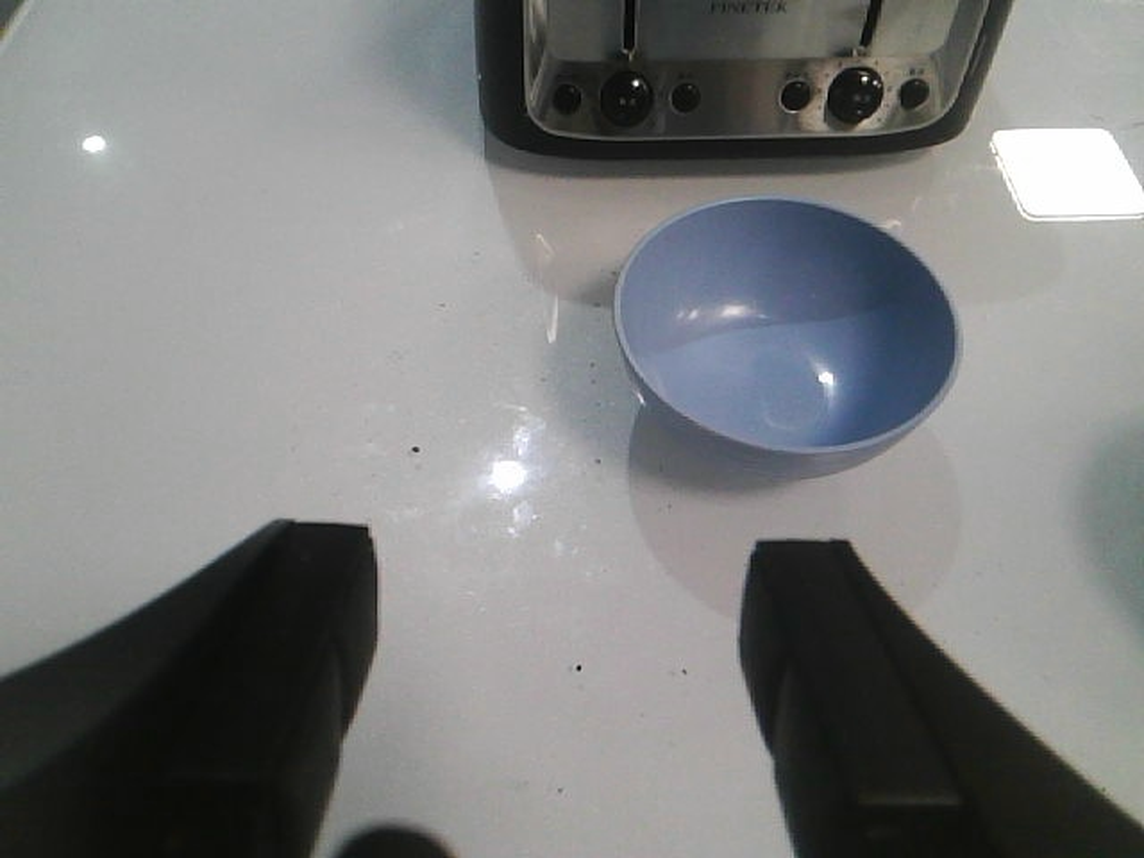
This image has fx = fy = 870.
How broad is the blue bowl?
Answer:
133 mm
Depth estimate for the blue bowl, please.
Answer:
407 mm
